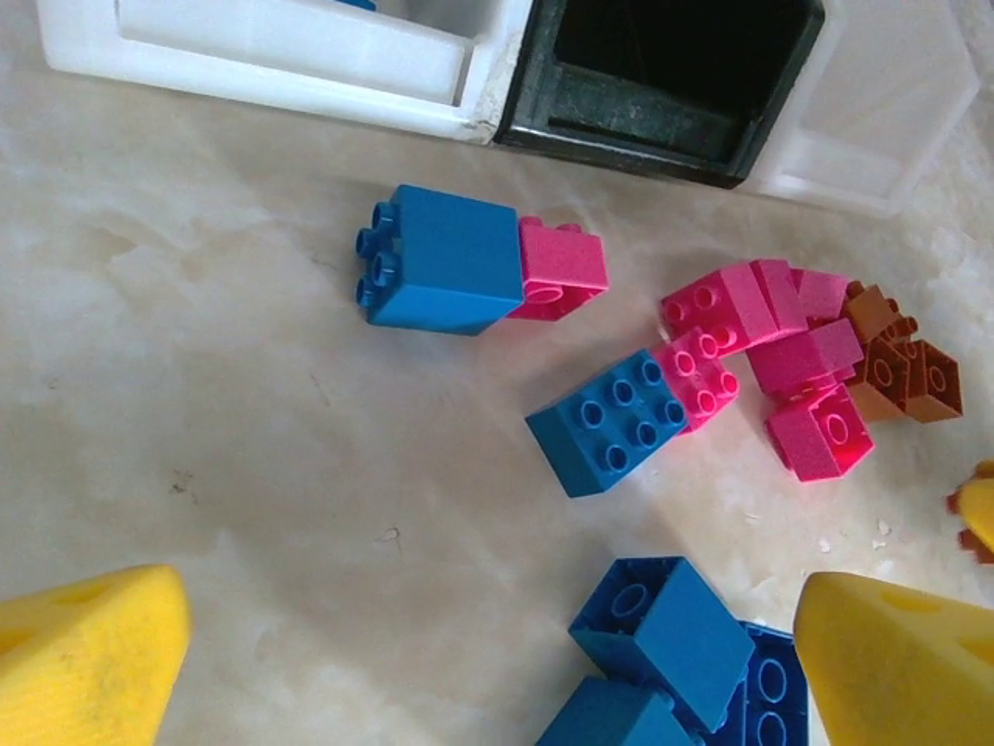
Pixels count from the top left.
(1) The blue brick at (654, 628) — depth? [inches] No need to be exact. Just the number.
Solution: 7
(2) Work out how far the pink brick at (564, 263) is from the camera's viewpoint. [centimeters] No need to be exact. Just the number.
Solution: 19
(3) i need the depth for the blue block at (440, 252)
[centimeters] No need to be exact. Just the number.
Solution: 17
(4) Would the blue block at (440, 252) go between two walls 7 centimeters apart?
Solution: Yes.
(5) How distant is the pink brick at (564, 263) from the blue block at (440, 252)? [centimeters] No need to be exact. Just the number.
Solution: 4
